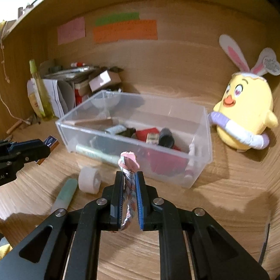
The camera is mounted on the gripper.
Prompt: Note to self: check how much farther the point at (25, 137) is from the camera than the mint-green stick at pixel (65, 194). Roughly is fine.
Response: roughly 13 centimetres

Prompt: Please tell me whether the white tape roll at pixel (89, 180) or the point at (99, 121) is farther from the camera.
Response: the point at (99, 121)

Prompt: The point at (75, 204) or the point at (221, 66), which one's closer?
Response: the point at (75, 204)

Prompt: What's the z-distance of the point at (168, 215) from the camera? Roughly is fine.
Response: roughly 7 centimetres

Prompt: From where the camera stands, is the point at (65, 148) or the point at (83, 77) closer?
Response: the point at (65, 148)

